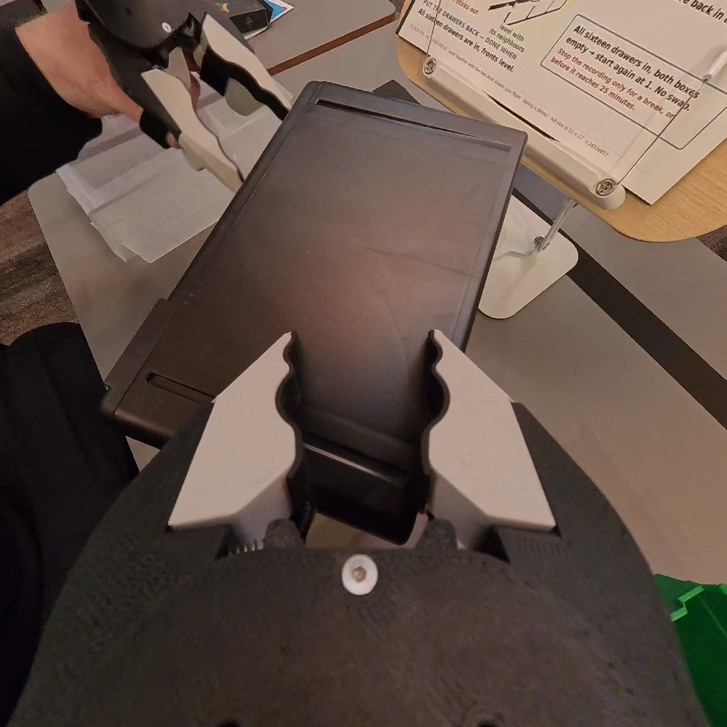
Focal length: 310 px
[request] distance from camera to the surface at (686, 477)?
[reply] 32.4 cm
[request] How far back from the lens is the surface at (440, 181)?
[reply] 18.8 cm
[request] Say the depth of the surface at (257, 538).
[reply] 6.7 cm
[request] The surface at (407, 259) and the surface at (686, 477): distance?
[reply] 39.8 cm
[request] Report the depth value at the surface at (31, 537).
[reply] 32.3 cm
